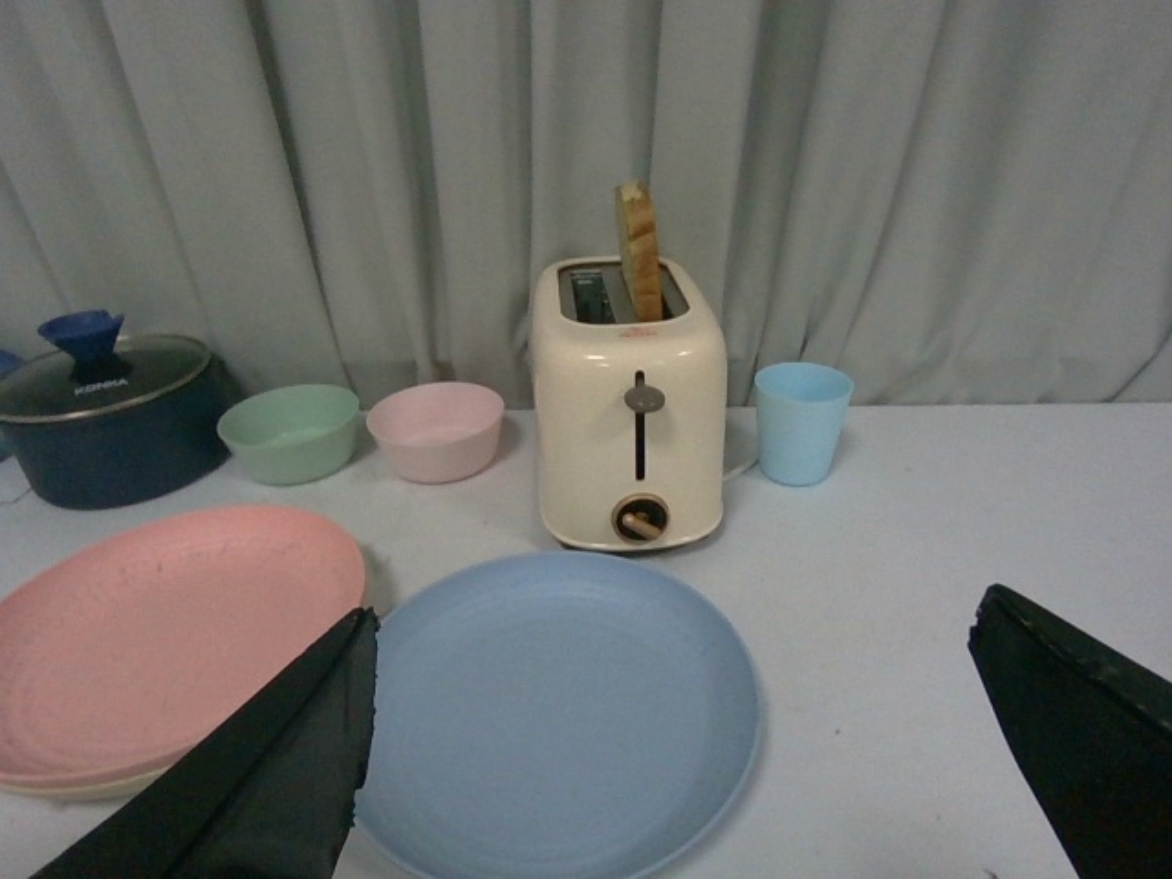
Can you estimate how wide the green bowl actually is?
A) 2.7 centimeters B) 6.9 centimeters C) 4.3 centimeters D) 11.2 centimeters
D) 11.2 centimeters
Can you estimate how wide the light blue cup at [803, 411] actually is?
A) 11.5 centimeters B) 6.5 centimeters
B) 6.5 centimeters
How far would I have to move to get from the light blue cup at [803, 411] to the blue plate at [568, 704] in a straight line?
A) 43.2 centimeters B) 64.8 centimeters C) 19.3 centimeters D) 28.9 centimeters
D) 28.9 centimeters
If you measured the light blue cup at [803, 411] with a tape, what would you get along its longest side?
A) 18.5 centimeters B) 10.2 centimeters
B) 10.2 centimeters
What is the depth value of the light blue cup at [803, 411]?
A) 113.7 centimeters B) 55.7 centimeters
B) 55.7 centimeters
